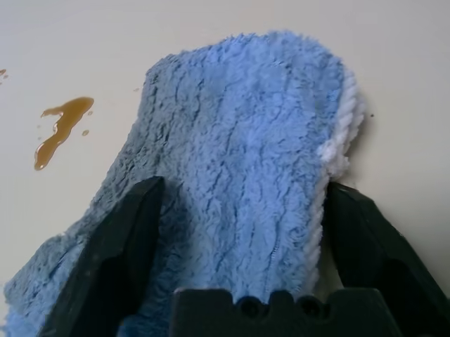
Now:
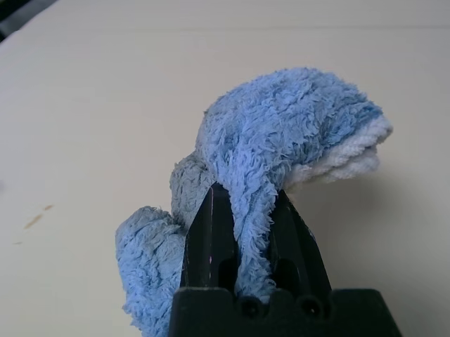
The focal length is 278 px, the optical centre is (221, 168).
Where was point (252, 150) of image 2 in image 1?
moved
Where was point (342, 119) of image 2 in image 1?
moved
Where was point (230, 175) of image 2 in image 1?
moved
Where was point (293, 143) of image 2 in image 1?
moved
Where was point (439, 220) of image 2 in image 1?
out of view
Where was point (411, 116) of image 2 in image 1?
out of view
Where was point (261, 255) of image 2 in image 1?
moved
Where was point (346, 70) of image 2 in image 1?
out of view
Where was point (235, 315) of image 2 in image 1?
on the gripper
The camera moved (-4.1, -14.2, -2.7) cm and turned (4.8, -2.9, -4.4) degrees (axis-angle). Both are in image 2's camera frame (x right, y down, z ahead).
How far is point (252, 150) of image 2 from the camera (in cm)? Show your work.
Match in image 1: it moved, so can't triangulate
Depth by eye ≈ 9.6 cm
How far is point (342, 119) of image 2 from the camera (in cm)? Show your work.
Match in image 1: it moved, so can't triangulate
Depth by eye ≈ 10.6 cm
